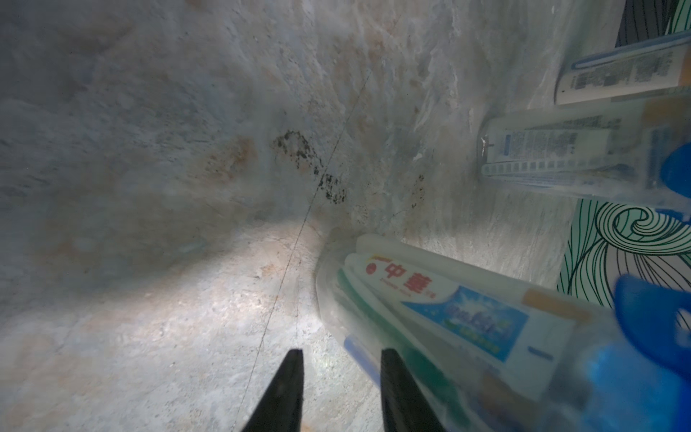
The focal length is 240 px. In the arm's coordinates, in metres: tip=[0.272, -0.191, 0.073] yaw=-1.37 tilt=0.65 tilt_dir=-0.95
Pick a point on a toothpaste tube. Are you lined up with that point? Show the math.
Toothpaste tube: at (448, 310)
Going straight down, the gripper lands at: (278, 286)
Gap right in the image ≈ 0.043 m
Gap up in the image ≈ 0.014 m, after correcting for the viewing angle (in raw pixels, the point is below the landing spot)
Image right, in the arm's axes = (cos(yaw), sin(yaw)) = (cos(-1.37), sin(-1.37)) = (0.199, -0.980)
Image up, in the arm's axes = (-sin(yaw), cos(yaw)) = (0.980, 0.199)
Move = gap right × image right + gap up × image up = 0.043 × (0.199, -0.980) + 0.014 × (0.980, 0.199) = (0.022, -0.039) m
Goal = tip + move = (0.272, -0.191) + (0.022, -0.039) = (0.294, -0.230) m
Distance to move = √(0.022² + (-0.039)²) = 0.045 m
Lined up (within 0.02 m)? 0.045 ≥ 0.02, so no
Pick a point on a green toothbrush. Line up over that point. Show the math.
Green toothbrush: at (355, 296)
Going straight down, the gripper lands at: (278, 286)
Gap right in the image ≈ 0.028 m
Gap up in the image ≈ 0.003 m
Image right, in the arm's axes = (cos(yaw), sin(yaw)) = (cos(-1.37), sin(-1.37)) = (0.199, -0.980)
Image up, in the arm's axes = (-sin(yaw), cos(yaw)) = (0.980, 0.199)
Move = gap right × image right + gap up × image up = 0.028 × (0.199, -0.980) + 0.003 × (0.980, 0.199) = (0.009, -0.027) m
Goal = tip + move = (0.272, -0.191) + (0.009, -0.027) = (0.281, -0.218) m
Distance to move = √(0.009² + (-0.027)²) = 0.028 m
Lined up already (within 0.02 m)? 0.028 ≥ 0.02, so no
